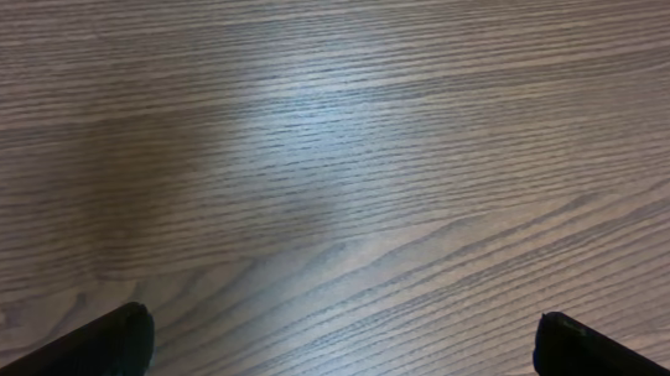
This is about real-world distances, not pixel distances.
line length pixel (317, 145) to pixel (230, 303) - 11 cm.
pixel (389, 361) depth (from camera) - 27 cm.
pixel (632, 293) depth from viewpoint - 30 cm.
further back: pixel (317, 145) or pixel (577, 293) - Pixel (577, 293).
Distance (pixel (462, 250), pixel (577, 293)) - 10 cm.
